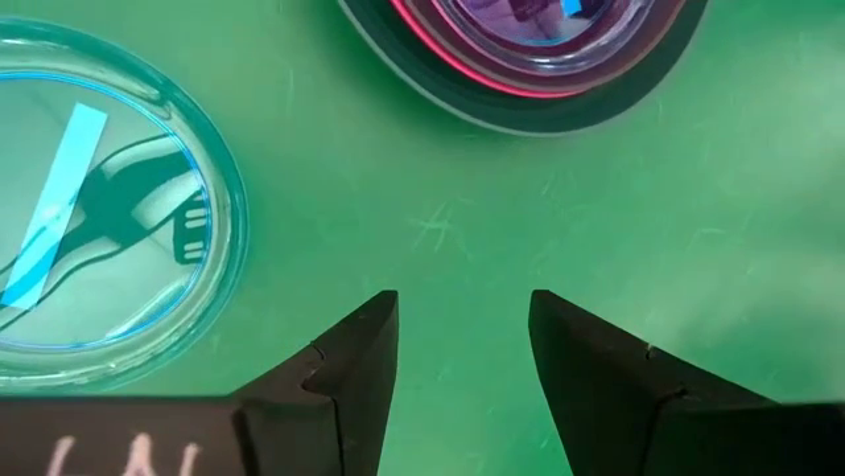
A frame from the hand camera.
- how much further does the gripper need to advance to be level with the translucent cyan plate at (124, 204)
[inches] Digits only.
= 3.6
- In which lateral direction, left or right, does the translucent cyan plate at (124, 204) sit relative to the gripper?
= left
